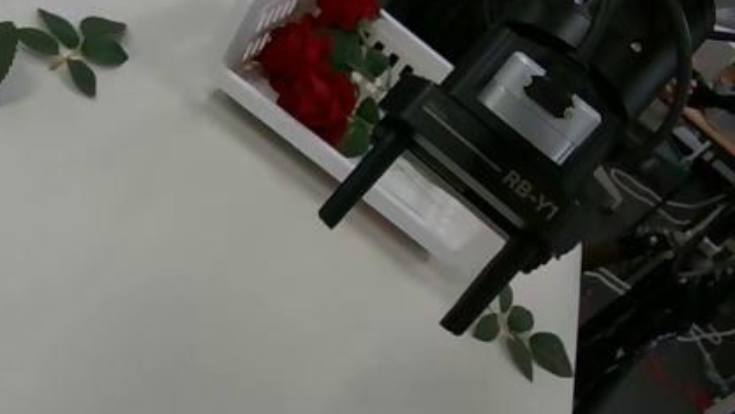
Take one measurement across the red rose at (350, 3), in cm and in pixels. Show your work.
Real size ≈ 7.3 cm
Edge pixels: (318, 3), (378, 3)
Apparent size = 378 − 318 = 60 px
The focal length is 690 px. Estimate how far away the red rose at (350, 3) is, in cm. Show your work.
Distance = focal length × real size / apparent size = 690 × 7.3 / 60 = 84.0 cm
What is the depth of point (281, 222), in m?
0.678
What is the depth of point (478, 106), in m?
0.326
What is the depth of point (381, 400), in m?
0.590
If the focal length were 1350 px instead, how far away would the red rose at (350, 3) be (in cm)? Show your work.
Distance = focal length × real size / apparent size = 1350 × 7.3 / 60 = 164.2 cm
